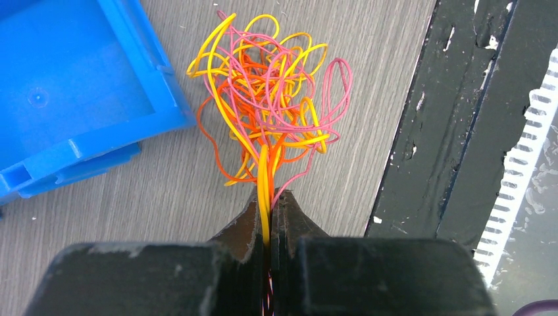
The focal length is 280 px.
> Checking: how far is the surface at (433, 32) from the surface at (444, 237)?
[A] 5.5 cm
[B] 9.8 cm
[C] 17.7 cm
[C] 17.7 cm
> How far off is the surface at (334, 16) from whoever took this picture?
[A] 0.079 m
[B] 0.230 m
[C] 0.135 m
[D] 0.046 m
[B] 0.230 m
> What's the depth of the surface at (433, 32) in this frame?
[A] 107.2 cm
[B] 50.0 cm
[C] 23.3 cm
[C] 23.3 cm
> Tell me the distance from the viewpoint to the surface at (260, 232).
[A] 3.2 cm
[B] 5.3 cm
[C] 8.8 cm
[C] 8.8 cm
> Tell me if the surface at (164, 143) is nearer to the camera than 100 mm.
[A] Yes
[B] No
[B] No
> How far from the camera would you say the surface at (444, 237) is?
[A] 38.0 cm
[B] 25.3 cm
[B] 25.3 cm
